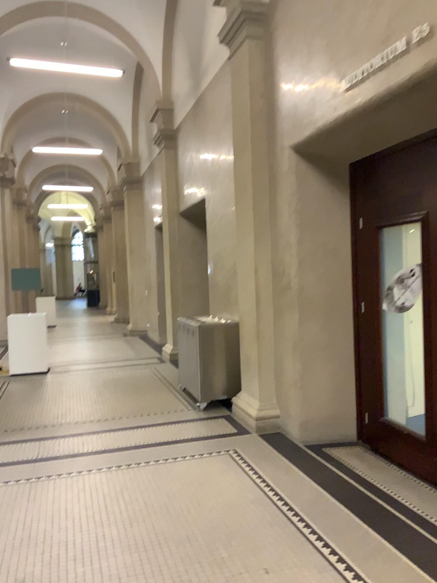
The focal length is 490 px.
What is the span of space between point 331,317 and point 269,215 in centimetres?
117

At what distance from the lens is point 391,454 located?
13.3 feet

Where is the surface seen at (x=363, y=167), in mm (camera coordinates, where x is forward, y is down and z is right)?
(4330, -1091, 1282)

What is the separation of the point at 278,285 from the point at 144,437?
195 centimetres

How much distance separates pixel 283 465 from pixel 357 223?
219cm

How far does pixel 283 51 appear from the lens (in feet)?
14.9

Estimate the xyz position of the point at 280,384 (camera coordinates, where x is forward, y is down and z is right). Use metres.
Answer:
(4.71, 0.89, 0.60)

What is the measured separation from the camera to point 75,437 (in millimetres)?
4694

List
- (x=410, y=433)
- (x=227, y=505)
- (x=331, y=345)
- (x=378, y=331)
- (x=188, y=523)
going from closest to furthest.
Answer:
(x=188, y=523) → (x=227, y=505) → (x=410, y=433) → (x=378, y=331) → (x=331, y=345)

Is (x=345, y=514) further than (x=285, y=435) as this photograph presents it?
No

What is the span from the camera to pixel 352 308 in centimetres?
443

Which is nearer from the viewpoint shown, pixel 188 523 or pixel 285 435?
pixel 188 523

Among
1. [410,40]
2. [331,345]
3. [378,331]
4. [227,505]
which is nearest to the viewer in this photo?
[410,40]

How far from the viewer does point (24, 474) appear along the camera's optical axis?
13.2ft

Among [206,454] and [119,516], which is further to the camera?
[206,454]

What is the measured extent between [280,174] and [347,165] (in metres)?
0.61

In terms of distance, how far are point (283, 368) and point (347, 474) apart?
1.13m

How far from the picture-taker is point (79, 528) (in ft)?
10.4

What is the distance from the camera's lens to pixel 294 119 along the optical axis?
4.28m

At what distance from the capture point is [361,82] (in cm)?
335

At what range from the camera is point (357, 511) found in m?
3.27

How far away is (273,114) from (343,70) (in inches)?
50.7

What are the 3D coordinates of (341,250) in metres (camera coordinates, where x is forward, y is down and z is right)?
(4.60, -0.38, 1.14)
